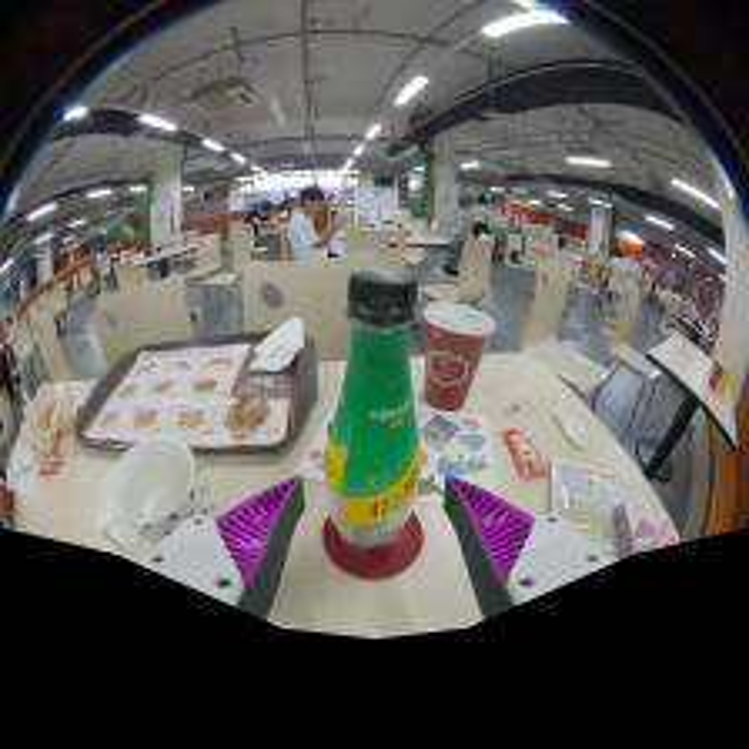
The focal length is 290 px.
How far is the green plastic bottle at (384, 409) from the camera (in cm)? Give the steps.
Real size: about 3.3 cm
Opposite edges: (339, 409), (412, 409)
Apparent size = 412 - 339 = 73 px
Depth = focal length * real size / apparent size = 290 * 3.3 / 73 = 13.1 cm
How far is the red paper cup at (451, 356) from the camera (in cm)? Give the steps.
Real size: about 6.5 cm
Opposite edges: (426, 356), (479, 356)
Apparent size = 479 - 426 = 53 px
Depth = focal length * real size / apparent size = 290 * 6.5 / 53 = 35.6 cm
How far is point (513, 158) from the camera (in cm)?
466.9
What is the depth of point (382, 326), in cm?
10.5
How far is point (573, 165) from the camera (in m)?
3.72
